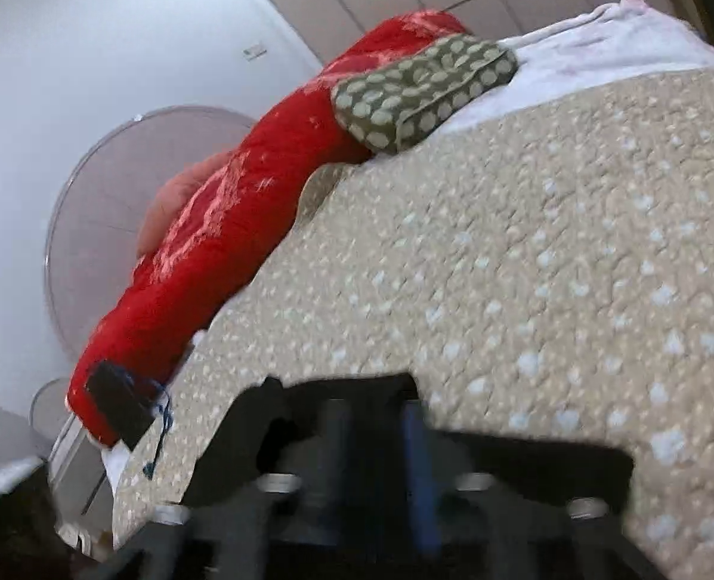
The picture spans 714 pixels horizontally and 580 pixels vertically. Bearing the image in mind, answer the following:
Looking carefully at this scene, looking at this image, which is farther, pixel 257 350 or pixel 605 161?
pixel 257 350

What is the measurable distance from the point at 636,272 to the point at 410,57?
755mm

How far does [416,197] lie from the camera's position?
44.0 centimetres

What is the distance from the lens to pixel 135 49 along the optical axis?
1.401 meters

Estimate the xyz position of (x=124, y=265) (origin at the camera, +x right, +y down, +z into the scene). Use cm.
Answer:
(-94.1, -11.6, 128.0)

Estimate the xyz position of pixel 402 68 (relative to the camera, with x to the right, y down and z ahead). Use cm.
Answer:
(9.5, -48.9, 70.0)

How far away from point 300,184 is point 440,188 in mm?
342

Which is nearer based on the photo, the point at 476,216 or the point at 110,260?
the point at 476,216

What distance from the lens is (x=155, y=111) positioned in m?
1.428

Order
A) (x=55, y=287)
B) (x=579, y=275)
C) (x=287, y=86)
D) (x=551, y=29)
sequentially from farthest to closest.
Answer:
1. (x=287, y=86)
2. (x=55, y=287)
3. (x=551, y=29)
4. (x=579, y=275)

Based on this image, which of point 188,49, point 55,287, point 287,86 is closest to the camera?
point 55,287

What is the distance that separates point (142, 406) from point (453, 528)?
570mm

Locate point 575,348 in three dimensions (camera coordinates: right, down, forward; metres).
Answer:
(0.125, 0.031, 0.182)

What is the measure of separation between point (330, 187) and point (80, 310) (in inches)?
45.66

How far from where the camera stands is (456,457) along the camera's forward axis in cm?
8.1

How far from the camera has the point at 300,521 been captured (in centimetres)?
6.4

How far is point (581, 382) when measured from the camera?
0.165 metres

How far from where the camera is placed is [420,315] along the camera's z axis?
292 millimetres

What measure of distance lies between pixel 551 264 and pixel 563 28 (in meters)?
0.976

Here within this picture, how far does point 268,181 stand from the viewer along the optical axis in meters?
0.672

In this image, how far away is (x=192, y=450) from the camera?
35.8 centimetres

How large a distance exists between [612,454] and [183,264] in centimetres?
66.4

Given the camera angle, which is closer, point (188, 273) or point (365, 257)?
point (365, 257)
